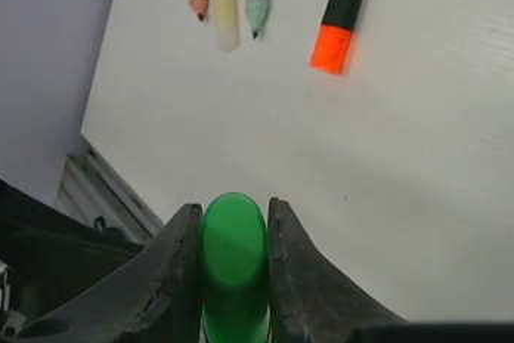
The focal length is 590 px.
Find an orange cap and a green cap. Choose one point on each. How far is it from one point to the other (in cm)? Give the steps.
Orange cap: at (333, 43), depth: about 41.8 cm
Green cap: at (234, 257), depth: about 12.7 cm
Difference in the image plane: about 11.0 cm
Depth difference = 41.8 - 12.7 = 29.1 cm
Total distance = sqrt(difference in the image plane^2 + depth difference^2) = sqrt(11.0^2 + 29.1^2) = 31.1 cm
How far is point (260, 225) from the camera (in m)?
0.132
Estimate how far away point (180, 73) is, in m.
0.616
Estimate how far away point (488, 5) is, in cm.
33.9
